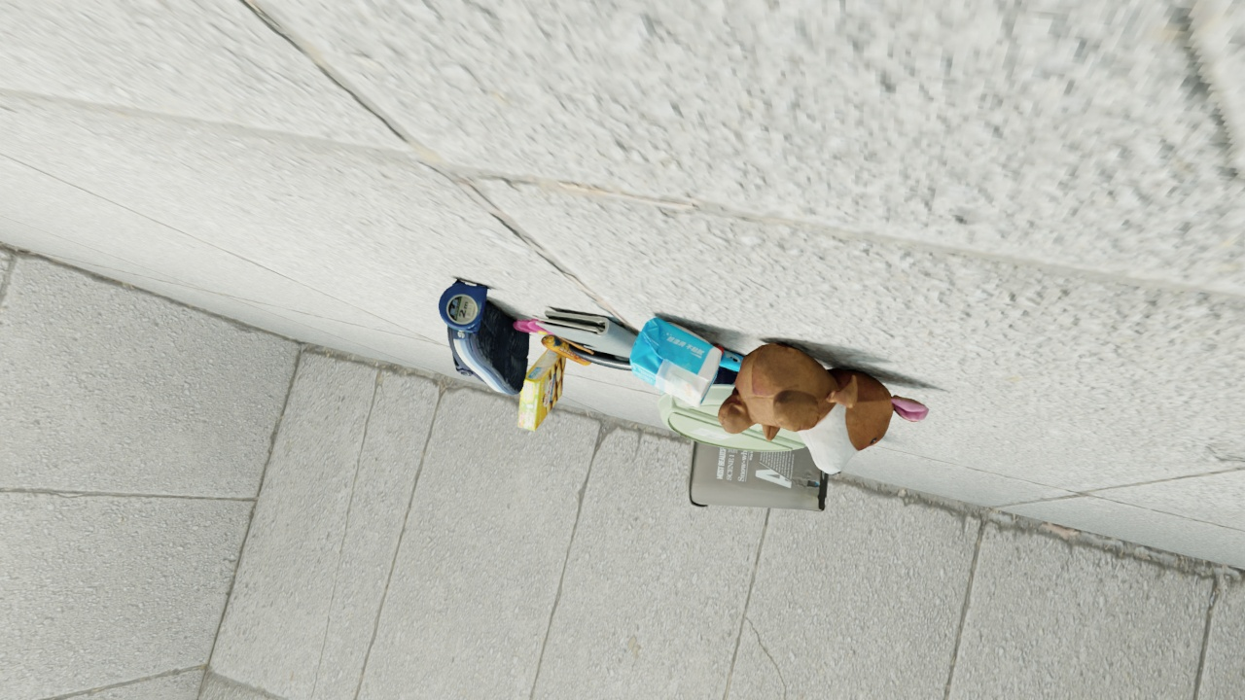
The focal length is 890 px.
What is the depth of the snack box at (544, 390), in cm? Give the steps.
Opposite edges: (559, 355), (522, 429)
True span ~ 12.9 cm
Span in the image = sqrt((559 - 522)**2 + (429 - 355)**2) = 83 px
Distance = focal length * true span / span in the image = 890 * 12.9 / 83 = 138.3 cm
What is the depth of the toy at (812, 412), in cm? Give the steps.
Opposite edges: (752, 350), (920, 421)
True span ~ 19.0 cm
Span in the image = sqrt((920 - 752)**2 + (421 - 350)**2) = 182 px
Distance = focal length * true span / span in the image = 890 * 19.0 / 182 = 92.9 cm
